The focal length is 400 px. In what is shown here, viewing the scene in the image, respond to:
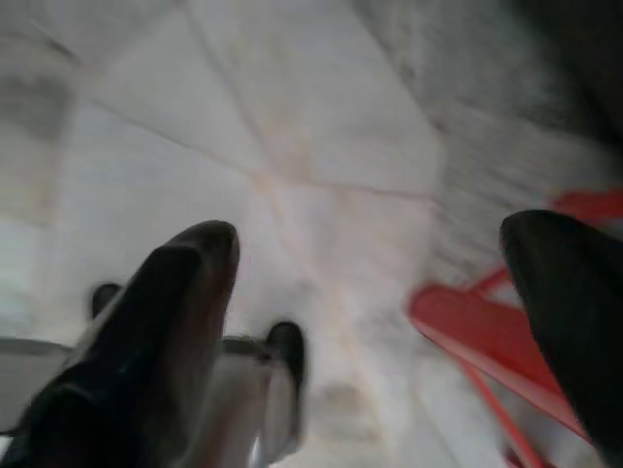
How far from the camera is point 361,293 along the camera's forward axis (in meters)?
0.647

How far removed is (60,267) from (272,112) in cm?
43.1

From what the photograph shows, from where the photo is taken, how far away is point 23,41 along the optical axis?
777 mm

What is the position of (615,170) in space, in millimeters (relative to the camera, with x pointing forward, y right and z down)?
(783, 607, -127)

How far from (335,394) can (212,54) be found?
1.977ft

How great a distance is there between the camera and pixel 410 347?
2.099 feet

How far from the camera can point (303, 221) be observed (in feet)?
2.134

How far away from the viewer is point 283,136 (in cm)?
65.5

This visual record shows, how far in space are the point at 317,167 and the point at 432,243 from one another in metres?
0.227

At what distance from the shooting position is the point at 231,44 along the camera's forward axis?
2.183 feet

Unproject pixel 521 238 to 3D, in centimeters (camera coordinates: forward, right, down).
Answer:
(9.1, 4.9, 0.1)

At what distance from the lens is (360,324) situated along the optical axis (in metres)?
0.645

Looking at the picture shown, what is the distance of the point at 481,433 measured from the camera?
0.627m

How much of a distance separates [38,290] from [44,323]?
5.5 centimetres
